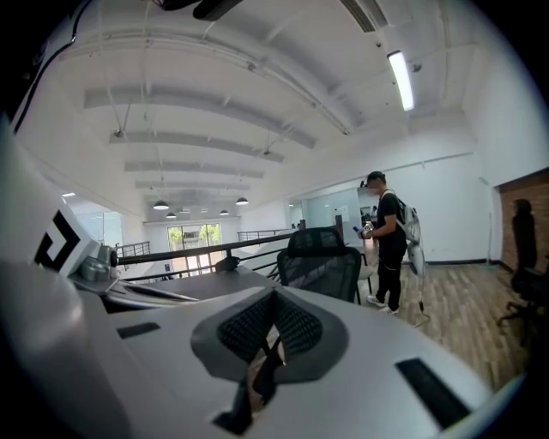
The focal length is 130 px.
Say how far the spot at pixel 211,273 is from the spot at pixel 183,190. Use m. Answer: roughly 5.82m
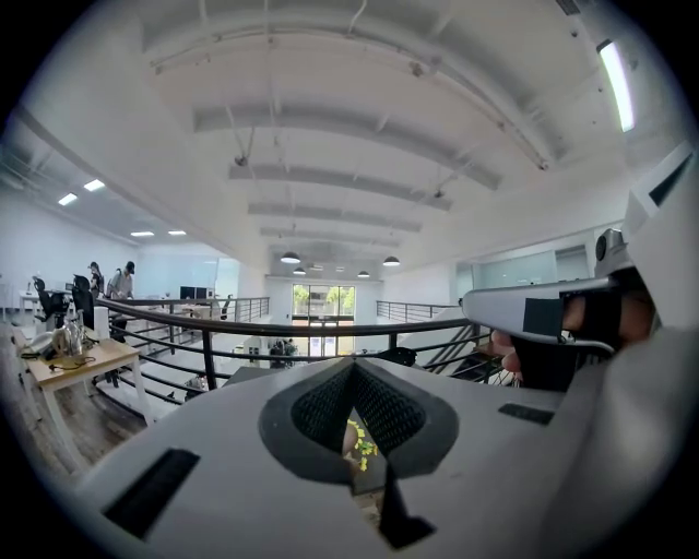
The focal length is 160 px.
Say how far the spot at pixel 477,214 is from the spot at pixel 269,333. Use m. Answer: roughly 4.65m
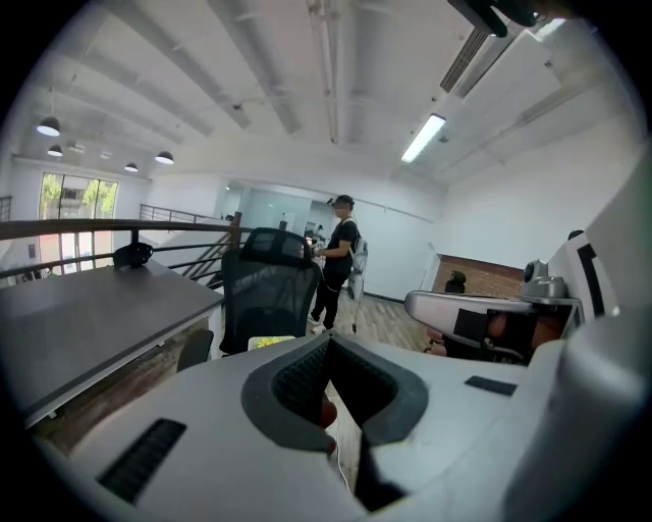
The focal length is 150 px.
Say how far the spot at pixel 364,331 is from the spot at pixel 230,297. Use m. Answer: roughly 1.90m
